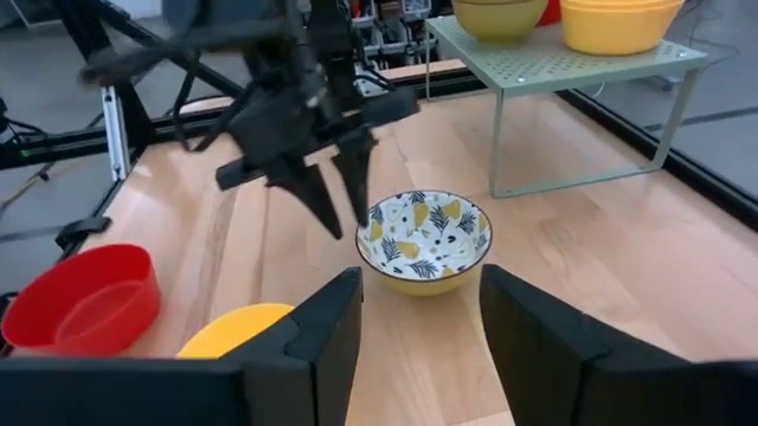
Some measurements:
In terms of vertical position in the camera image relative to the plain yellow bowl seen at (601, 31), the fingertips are further down.
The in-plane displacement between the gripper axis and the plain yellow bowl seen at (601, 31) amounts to 209 mm to the right and 95 mm up.
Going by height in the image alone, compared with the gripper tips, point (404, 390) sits lower.
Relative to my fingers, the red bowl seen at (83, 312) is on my left.
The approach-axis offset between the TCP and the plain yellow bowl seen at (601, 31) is 324 mm.
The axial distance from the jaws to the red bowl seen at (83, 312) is 225 mm.
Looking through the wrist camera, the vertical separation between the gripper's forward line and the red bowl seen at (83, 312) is 170 mm down.
